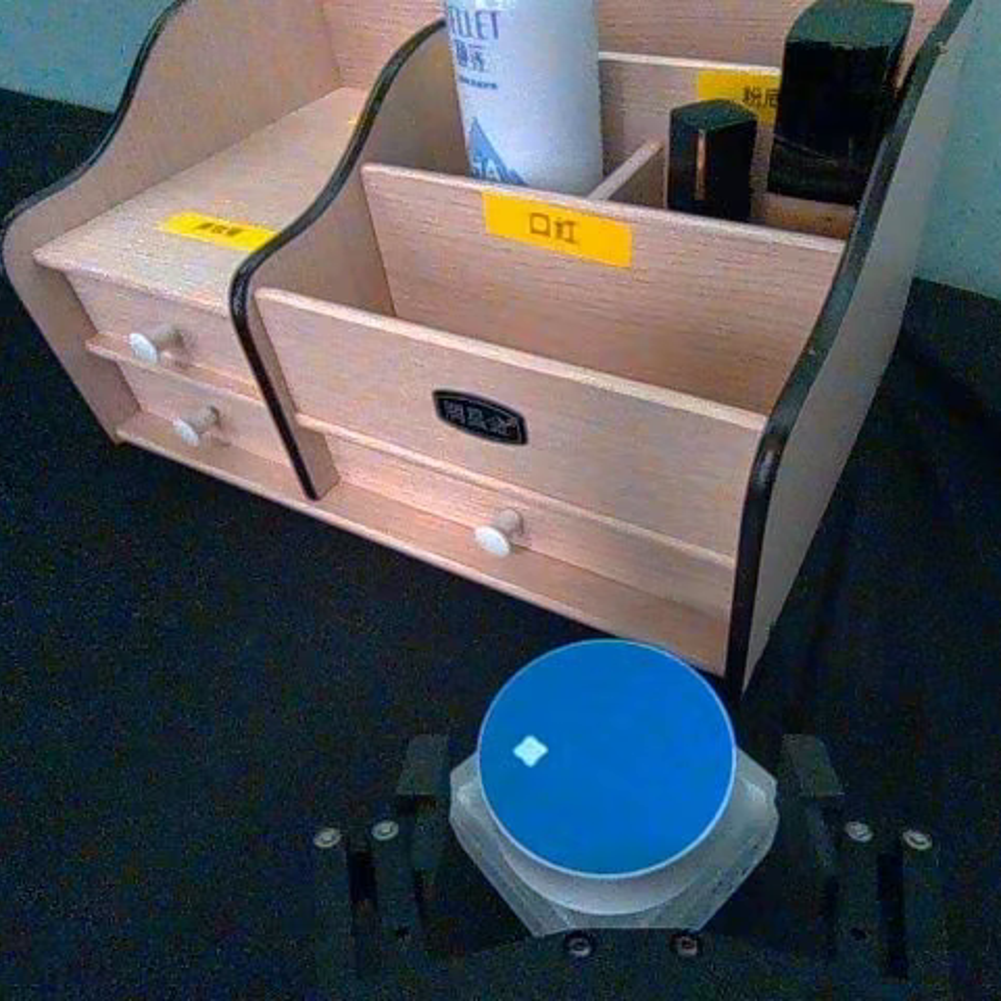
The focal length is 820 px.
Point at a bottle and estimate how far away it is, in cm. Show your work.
Position in the image: (524, 53)
Opposite edges: (459, 98), (597, 94)
Size in pixels = √((597 − 459)² + (98 − 94)²) = 138 px
Actual size ≈ 4.2 cm
Depth = focal length × actual size / size in pixels = 820 × 4.2 / 138 = 25.0 cm
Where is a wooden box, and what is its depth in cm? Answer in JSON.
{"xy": [603, 426], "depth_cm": 20.8}
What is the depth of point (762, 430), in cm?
18.3
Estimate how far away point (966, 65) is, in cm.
32.8
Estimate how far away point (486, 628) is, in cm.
26.2
